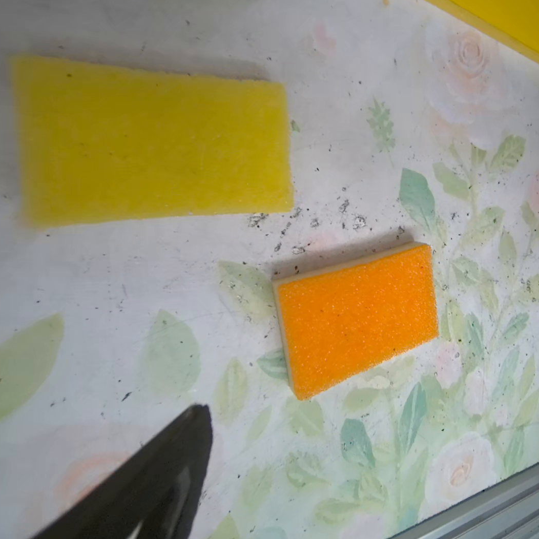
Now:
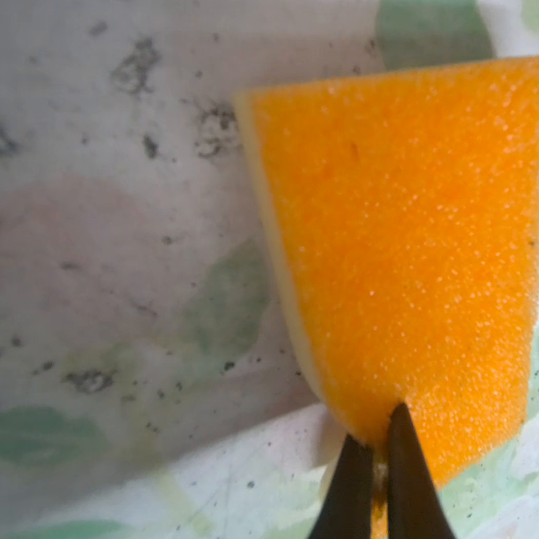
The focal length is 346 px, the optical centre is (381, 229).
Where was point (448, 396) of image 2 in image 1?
[425, 318]
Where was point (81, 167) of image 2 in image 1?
[327, 230]
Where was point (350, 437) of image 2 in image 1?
moved
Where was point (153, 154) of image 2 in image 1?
[342, 227]
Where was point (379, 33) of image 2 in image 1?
[399, 195]
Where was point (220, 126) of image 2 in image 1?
[358, 220]
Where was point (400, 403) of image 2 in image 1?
moved
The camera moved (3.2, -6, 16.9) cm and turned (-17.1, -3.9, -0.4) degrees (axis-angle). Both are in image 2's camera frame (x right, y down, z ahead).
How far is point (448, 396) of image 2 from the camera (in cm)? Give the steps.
Same point in image 1: (425, 318)
Lens distortion: small, but non-square pixels can throw off triangulation
Depth by eye: about 9.7 cm
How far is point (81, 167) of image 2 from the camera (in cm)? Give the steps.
Same point in image 1: (327, 230)
Lens distortion: small
Without the rotation = (327, 230) rotated by (17.1, 3.9, 0.4) degrees = (350, 124)
Parallax in x = 350 - 81 = 269 px
Pixels from centre = 350 - 381 = -31 px
Depth = (focal length * move right - pixels from centre * move ahead) / parallax = (346 * 3.2 - (-31) * 16.9) / 269 = (1107.2 - (-523.9)) / 269 = 1631.1 / 269 = 6.1 cm
